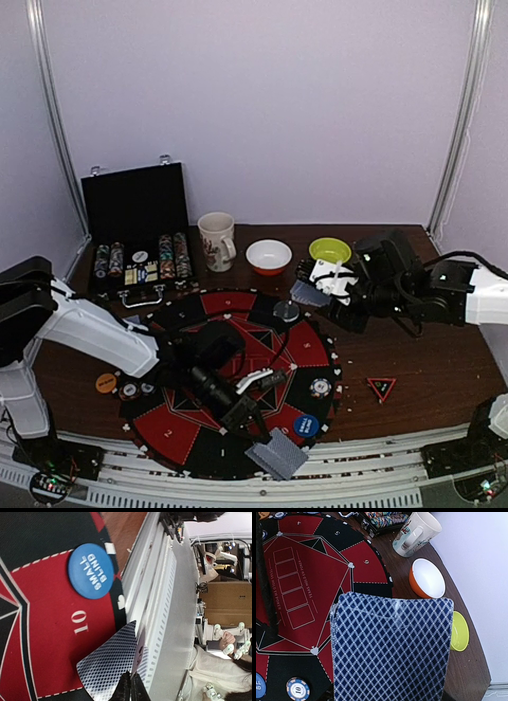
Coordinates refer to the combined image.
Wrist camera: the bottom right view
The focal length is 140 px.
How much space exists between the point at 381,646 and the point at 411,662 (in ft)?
0.056

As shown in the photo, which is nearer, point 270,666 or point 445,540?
point 270,666

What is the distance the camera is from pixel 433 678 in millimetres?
61

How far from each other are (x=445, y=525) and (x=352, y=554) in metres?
0.394

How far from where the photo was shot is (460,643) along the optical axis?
359mm

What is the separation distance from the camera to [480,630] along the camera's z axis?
474 millimetres

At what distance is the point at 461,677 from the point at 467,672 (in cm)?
4.1

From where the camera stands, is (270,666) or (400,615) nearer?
(400,615)

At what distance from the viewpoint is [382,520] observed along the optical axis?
366 mm

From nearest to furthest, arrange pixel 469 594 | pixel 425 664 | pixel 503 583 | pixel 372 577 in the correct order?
pixel 425 664, pixel 372 577, pixel 503 583, pixel 469 594

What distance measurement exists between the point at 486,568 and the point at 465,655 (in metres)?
0.314

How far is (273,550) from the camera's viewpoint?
0.776 ft

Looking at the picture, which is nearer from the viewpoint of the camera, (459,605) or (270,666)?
(270,666)

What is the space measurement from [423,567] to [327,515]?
1.061ft

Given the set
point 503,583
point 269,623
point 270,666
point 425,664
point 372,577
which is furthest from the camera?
point 503,583

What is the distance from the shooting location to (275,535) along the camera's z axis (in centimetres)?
24.5

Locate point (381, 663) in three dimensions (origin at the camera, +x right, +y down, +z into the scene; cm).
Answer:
(0.0, 2.7, 6.4)

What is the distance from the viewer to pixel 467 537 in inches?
16.13

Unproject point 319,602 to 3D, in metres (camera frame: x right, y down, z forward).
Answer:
(-0.122, -0.008, 0.257)

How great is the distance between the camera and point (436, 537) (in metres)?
0.506

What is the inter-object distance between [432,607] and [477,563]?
0.499 m

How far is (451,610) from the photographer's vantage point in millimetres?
61

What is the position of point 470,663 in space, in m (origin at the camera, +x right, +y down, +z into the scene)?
(0.315, 0.204, 0.410)
